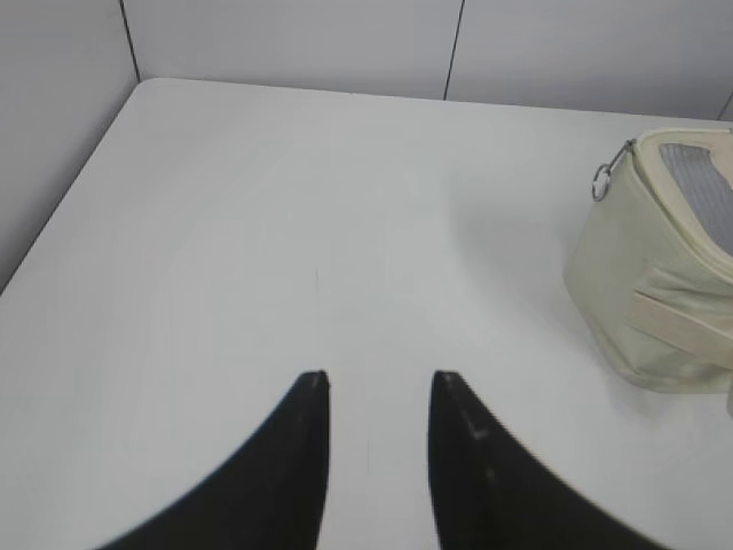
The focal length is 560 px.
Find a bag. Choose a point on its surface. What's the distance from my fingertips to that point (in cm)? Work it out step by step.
Where the fingertips would meet: pixel (380, 411), depth ≈ 12.0 cm
Bag: pixel (653, 288), depth ≈ 33.0 cm
Ahead = object depth − fingertip depth = 33.0 − 12.0 = 21.0 cm
Right of the fingertips ≈ 16.3 cm
Down from the fingertips ≈ -1.6 cm
Straight-line distance = √(ahead² + right² + down²) = √(21.0² + 16.3² + (-1.6)²) = 26.6 cm
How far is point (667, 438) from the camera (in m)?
0.355
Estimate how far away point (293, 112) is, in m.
0.583
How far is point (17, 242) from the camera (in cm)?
43.1
